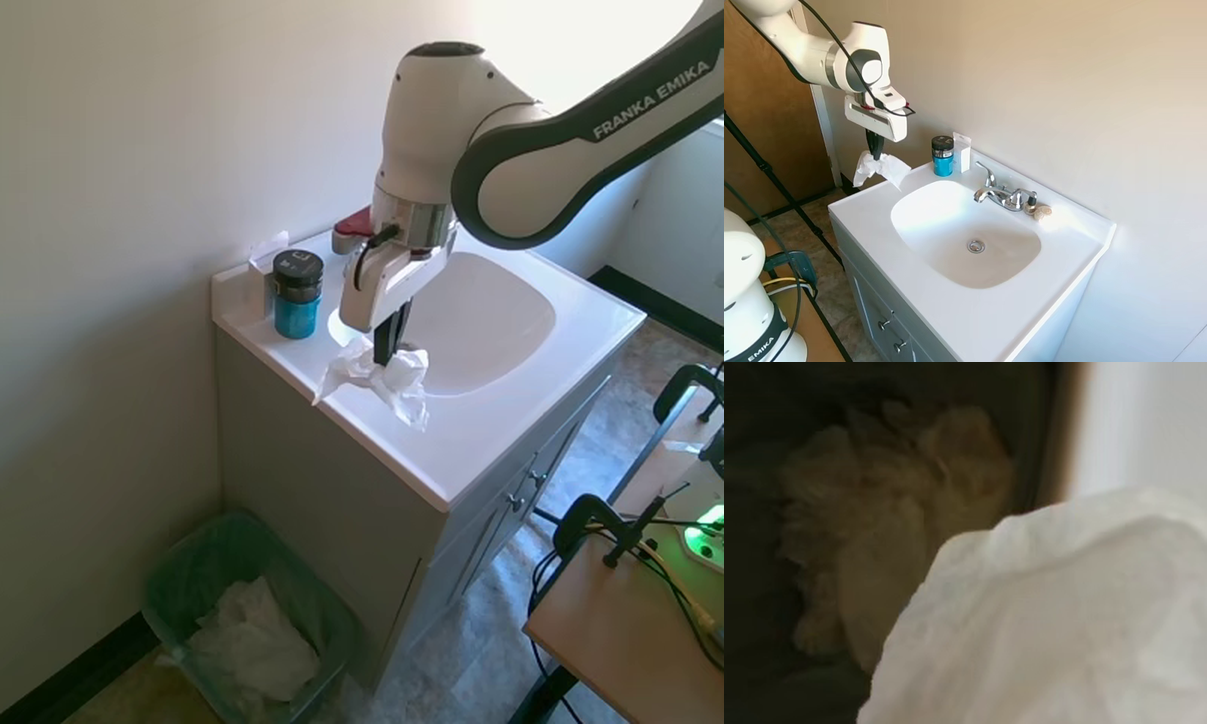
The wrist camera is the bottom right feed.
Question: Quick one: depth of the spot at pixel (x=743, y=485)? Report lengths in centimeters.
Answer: 77.7 cm

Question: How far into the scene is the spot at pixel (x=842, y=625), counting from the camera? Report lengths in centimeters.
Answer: 91.7 cm

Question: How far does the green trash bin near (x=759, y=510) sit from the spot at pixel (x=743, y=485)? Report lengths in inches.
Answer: 2.4 in

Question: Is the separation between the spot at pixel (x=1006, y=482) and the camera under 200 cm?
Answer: yes

